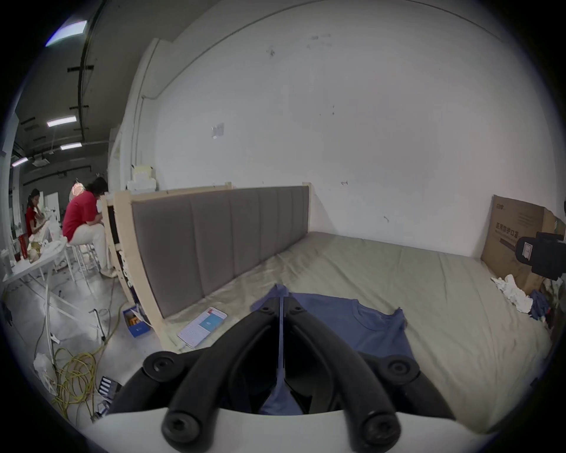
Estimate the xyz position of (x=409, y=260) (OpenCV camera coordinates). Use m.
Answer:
(0.713, 0.190, 0.765)

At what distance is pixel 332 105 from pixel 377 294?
4.247ft

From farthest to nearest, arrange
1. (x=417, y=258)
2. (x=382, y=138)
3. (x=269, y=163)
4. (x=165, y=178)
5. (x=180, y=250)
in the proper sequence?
(x=165, y=178)
(x=269, y=163)
(x=382, y=138)
(x=417, y=258)
(x=180, y=250)

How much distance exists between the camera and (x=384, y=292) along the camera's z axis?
53.2 centimetres

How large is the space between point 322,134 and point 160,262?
128.5cm

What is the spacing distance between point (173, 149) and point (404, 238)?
321.4 centimetres

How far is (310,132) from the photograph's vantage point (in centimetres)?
117.7

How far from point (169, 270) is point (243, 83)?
1902mm

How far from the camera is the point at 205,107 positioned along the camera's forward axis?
1.658 metres

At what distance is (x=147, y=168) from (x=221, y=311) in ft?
11.717

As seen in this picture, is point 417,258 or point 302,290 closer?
point 302,290

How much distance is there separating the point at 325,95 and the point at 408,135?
69.6 cm

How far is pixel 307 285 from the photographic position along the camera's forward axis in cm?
61.1

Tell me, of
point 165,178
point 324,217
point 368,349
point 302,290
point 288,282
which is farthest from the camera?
point 165,178

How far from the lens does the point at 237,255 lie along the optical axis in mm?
639

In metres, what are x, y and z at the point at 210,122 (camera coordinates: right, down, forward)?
(-0.889, -1.273, 1.666)

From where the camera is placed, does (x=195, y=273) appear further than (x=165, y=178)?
No

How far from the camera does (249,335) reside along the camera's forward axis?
0.067 meters

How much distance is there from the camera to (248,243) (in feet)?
2.275

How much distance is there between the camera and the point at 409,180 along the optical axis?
0.911 meters

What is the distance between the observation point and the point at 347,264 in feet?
2.508

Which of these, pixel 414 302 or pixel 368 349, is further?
pixel 414 302

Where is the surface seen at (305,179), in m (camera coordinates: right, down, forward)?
(0.182, -0.382, 1.297)
